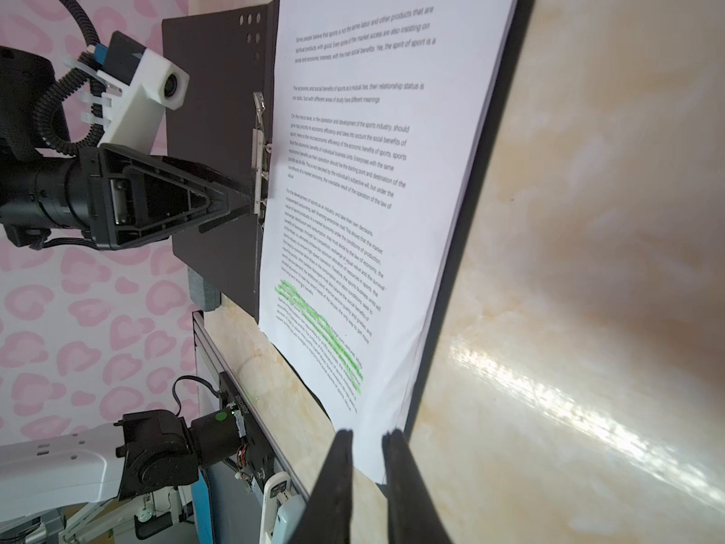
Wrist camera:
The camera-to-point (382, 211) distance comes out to 0.187 metres.
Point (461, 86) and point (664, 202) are 0.089 metres apart.
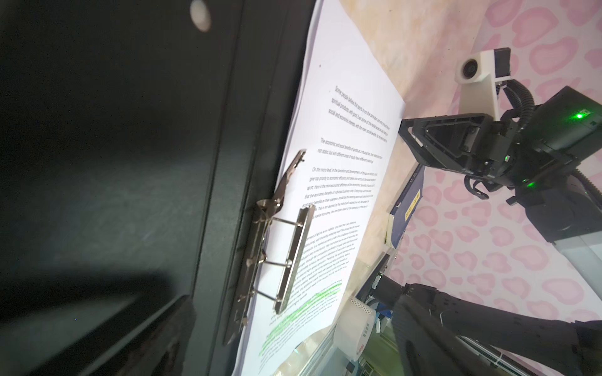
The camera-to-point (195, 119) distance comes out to 0.081 metres.
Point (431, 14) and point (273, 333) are 0.355 metres apart.
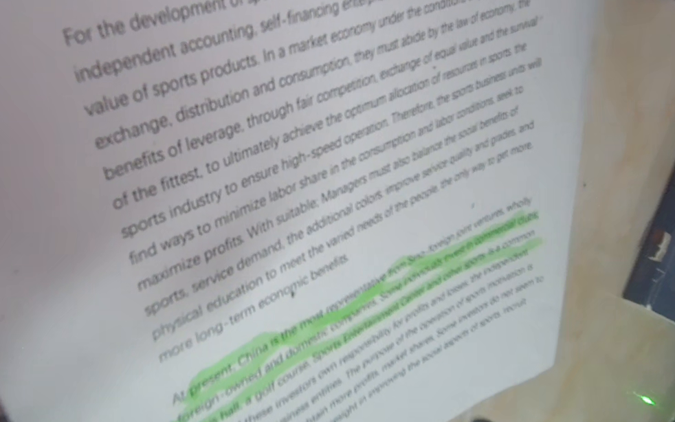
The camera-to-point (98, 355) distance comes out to 0.096 metres.
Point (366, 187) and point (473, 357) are 0.097 metres apart.
